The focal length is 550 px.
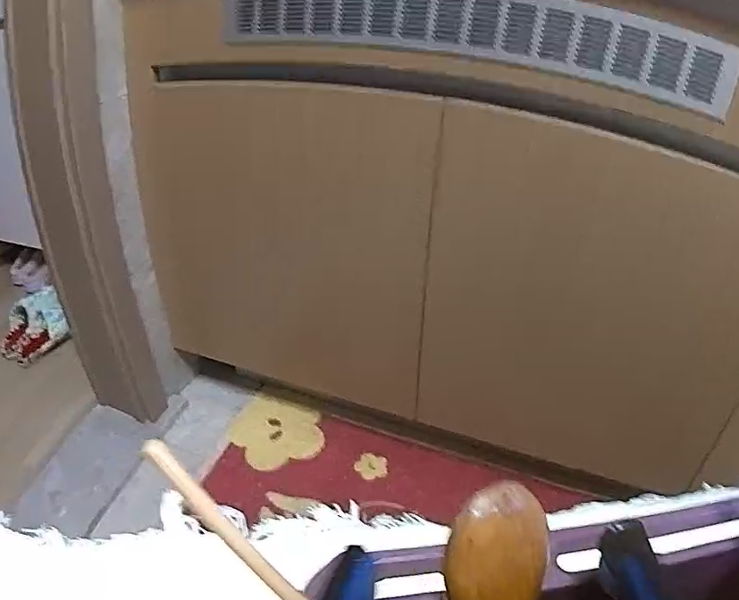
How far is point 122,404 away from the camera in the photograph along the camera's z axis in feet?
3.301

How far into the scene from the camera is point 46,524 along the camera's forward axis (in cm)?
81.9

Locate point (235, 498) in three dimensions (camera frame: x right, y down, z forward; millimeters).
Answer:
(-237, 319, 870)

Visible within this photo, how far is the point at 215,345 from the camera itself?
39.16 inches

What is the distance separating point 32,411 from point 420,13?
3.532ft

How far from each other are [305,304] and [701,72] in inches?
24.30

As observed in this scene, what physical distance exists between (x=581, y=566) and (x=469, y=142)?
1.745 ft

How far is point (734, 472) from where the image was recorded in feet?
2.114

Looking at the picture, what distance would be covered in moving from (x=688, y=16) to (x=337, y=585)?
1.824ft

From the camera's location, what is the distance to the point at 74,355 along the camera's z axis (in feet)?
3.903

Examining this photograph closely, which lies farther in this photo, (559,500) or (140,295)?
(140,295)

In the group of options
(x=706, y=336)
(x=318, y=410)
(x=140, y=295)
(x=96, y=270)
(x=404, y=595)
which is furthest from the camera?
(x=318, y=410)

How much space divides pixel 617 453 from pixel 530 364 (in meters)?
0.200

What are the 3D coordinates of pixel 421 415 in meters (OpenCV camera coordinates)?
(0.082, 0.185, 0.865)

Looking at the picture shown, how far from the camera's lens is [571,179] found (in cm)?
56.4

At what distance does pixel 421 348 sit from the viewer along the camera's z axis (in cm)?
78.6

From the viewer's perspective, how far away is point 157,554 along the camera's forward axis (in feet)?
0.803

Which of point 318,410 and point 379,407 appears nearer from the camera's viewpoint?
point 379,407

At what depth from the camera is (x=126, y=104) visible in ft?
2.531

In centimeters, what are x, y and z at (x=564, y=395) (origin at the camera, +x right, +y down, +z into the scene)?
(26.8, 12.9, 71.8)

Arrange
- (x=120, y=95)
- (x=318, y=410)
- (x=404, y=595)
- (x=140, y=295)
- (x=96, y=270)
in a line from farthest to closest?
1. (x=318, y=410)
2. (x=140, y=295)
3. (x=96, y=270)
4. (x=120, y=95)
5. (x=404, y=595)

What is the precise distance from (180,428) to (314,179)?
568 mm

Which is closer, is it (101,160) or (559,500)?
(101,160)
